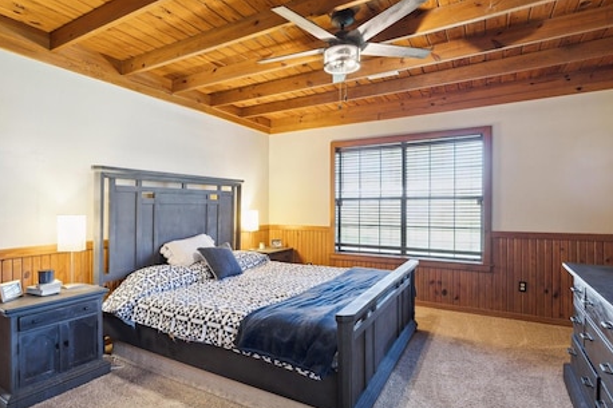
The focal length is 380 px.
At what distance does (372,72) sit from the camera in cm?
380

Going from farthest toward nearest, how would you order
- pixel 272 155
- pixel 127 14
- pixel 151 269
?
pixel 272 155, pixel 151 269, pixel 127 14

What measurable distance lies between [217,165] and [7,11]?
276 cm

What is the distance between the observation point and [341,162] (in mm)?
5701

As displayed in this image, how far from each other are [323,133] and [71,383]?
14.4ft

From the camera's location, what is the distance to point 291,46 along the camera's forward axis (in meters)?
3.39

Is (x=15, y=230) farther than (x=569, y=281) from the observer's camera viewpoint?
No

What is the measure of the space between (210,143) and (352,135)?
2.05 metres

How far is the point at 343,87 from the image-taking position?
4.67 m

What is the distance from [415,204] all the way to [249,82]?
8.84ft

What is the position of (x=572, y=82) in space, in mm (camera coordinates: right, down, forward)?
(2846, -1326, 4370)

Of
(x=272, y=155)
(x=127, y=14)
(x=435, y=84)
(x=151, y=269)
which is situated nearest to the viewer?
(x=127, y=14)

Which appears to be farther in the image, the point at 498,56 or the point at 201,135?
the point at 201,135

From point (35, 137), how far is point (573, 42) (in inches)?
190

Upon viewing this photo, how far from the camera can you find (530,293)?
461 cm

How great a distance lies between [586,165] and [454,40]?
2218 millimetres

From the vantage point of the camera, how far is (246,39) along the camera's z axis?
3010mm

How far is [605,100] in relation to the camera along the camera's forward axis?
14.2 feet

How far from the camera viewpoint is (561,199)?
4.52 m

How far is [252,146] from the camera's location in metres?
5.75

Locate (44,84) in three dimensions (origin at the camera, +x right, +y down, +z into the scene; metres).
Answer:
(-2.25, -1.02, 3.00)

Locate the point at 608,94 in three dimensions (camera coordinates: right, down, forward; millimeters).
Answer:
(3157, -1166, 4304)

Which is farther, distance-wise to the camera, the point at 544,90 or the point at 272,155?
the point at 272,155
